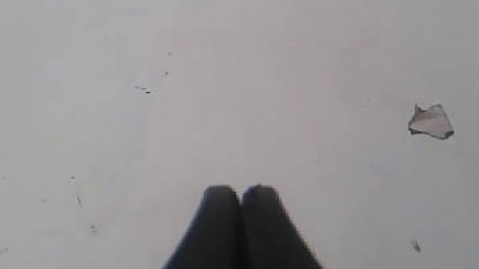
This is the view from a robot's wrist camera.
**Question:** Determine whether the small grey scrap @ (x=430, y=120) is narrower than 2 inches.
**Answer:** yes

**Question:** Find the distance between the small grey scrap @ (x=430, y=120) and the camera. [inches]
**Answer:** 12.3

